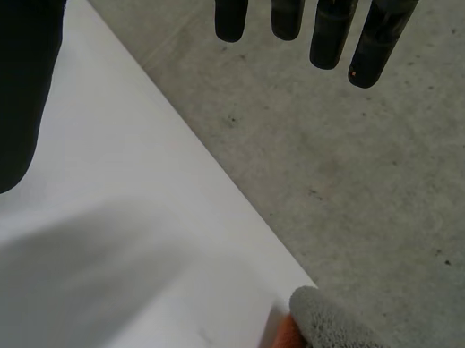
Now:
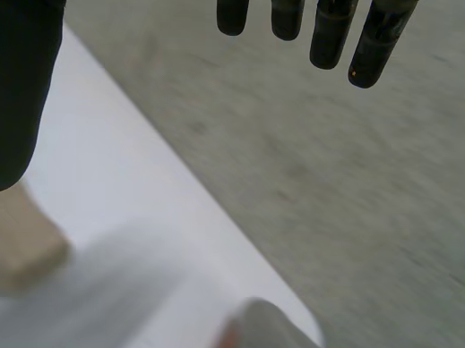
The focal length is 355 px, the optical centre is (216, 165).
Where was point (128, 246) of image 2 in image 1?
[174, 229]
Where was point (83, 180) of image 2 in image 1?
[128, 160]
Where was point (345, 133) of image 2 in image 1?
[381, 130]
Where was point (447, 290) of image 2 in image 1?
out of view
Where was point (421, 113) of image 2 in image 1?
[460, 111]
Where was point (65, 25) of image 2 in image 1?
[97, 15]
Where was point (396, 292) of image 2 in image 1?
[428, 295]
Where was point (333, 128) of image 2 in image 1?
[369, 125]
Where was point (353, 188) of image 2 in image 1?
[387, 186]
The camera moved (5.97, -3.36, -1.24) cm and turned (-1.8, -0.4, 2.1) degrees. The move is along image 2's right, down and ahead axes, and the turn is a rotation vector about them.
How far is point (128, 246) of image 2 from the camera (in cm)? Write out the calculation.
Match in image 1: (174, 229)
Lens distortion: small
Corrected for the turn = (174, 229) rotated by (1.8, 0.4, -2.1) degrees = (179, 219)
Shift in x = 179 - 128 = 51 px
Pixels from centre = 179 - 216 = -37 px
Depth = (focal length × move right - pixels from centre × move ahead) / shift = (355 × 5.97 - (-37) × (-1.24)) / 51 = (2119.35 - 45.88) / 51 = 2073.47 / 51 = 40.7 cm
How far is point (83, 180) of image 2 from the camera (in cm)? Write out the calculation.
Match in image 1: (128, 160)
Lens distortion: small
Corrected for the turn = (128, 160) rotated by (1.8, 0.4, -2.1) degrees = (130, 152)
Shift in x = 130 - 83 = 47 px
Pixels from centre = 130 - 216 = -86 px
Depth = (focal length × move right - pixels from centre × move ahead) / shift = (355 × 5.97 - (-86) × (-1.24)) / 47 = (2119.35 - 106.64) / 47 = 2012.71 / 47 = 42.8 cm
